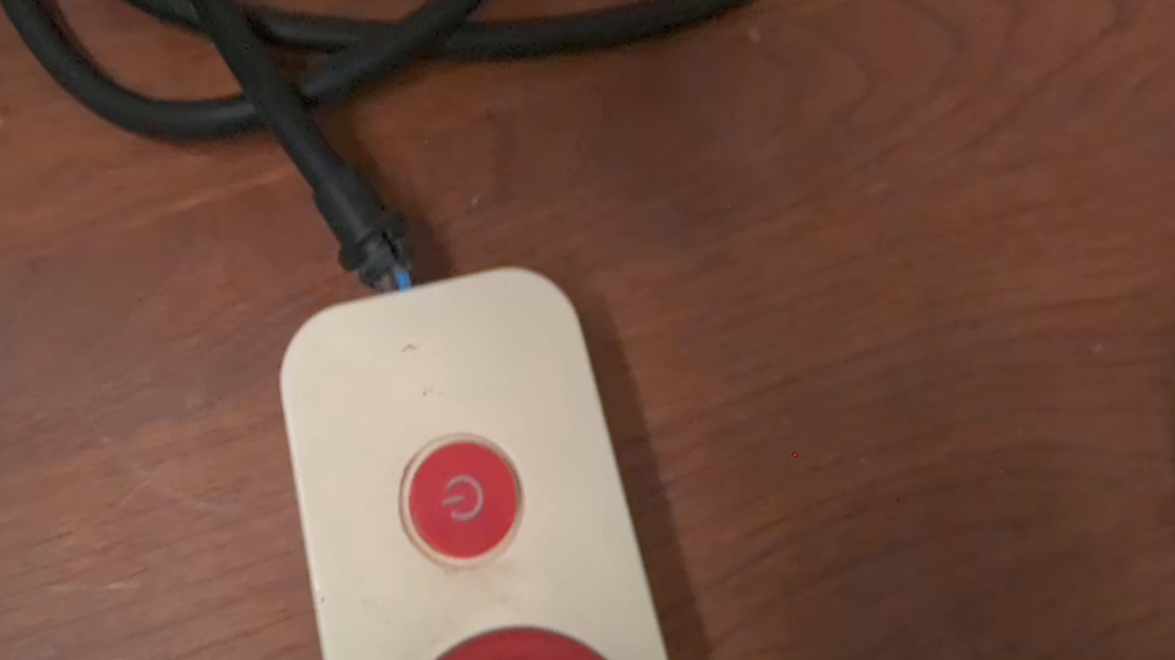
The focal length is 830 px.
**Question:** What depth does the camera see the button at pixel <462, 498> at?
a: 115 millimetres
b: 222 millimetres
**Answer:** a

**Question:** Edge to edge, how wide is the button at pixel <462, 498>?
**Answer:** 16 millimetres

